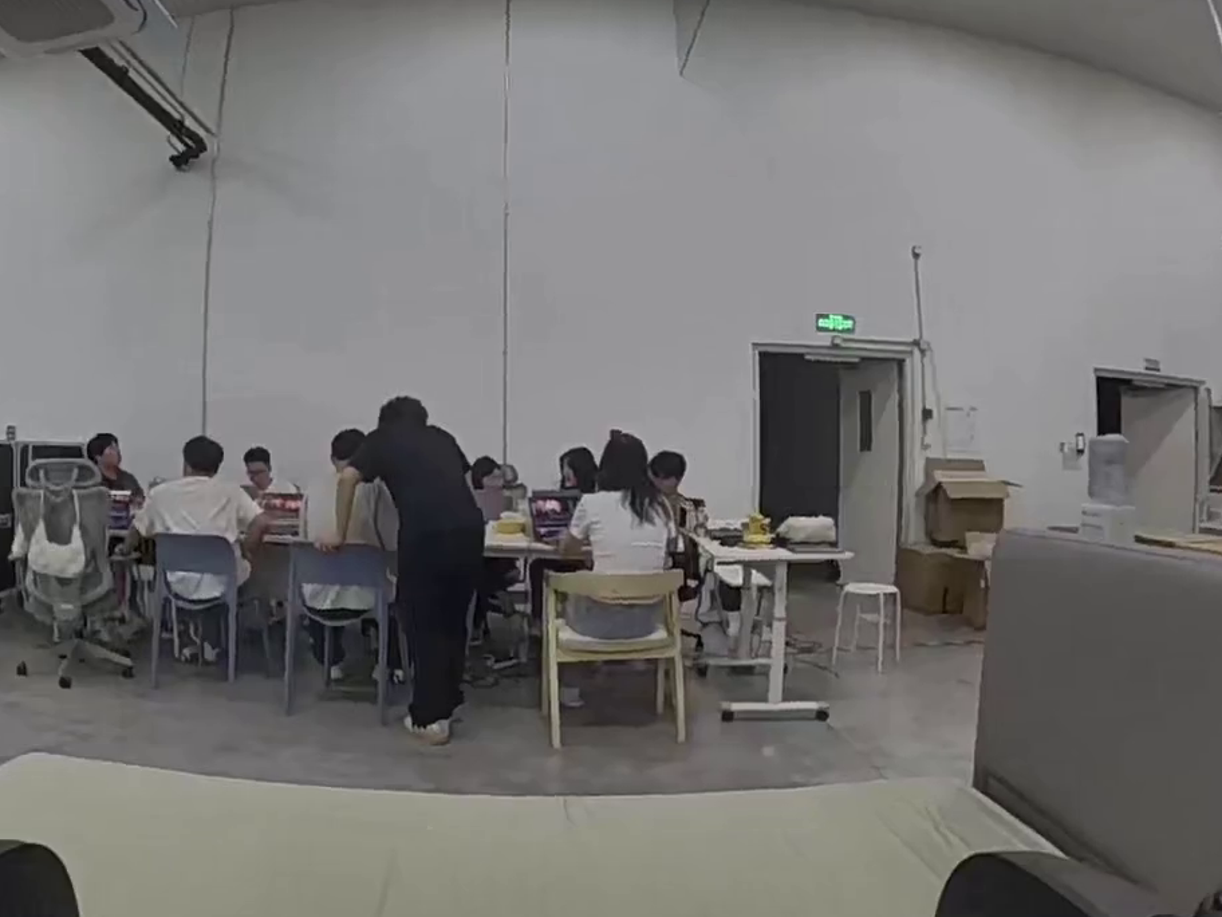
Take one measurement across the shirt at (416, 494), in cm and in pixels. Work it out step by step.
Real span ≈ 49.4 cm
Opposite edges: (399, 425), (428, 541)
Span in the image = √((428 − 399)² + (541 − 425)²) = 120 px
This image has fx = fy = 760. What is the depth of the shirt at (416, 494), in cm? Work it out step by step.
Distance = focal length × real span ÷ span in the image = 760 × 49.4 ÷ 120 = 312.9 cm
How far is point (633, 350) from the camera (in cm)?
604.1
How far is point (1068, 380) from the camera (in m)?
6.01
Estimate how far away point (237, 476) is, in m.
6.11
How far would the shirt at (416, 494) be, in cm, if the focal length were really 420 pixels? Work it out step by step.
Distance = focal length × real span ÷ span in the image = 420 × 49.4 ÷ 120 = 172.9 cm
